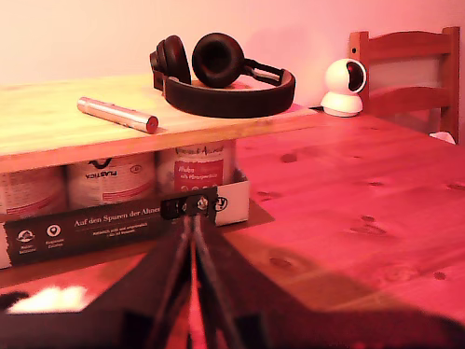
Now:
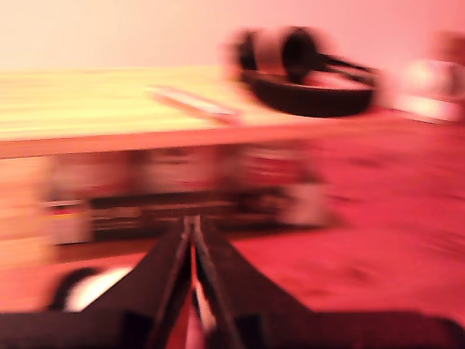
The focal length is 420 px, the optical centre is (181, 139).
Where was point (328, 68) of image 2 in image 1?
[247, 71]
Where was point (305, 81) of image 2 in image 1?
[225, 85]
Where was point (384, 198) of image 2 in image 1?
[303, 189]
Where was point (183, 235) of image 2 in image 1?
on the gripper
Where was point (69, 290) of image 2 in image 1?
out of view
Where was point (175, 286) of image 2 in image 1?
on the gripper
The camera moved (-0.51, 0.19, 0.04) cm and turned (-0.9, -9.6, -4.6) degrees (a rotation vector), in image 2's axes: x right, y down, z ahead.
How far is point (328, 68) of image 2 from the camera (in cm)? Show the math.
In image 1: (247, 71)
Lens distortion: small
Without the rotation = (247, 71) rotated by (0.9, 9.6, 4.6) degrees = (328, 70)
Parallax in y = 70 - 68 = 2 px, too small to triangulate
Depth by eye ≈ 53.7 cm
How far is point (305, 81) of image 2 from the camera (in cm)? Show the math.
In image 1: (225, 85)
Lens distortion: small
Without the rotation = (225, 85) rotated by (0.9, 9.6, 4.6) degrees = (303, 83)
Parallax in x = 303 - 305 = -2 px, too small to triangulate
Depth by eye ≈ 50.6 cm
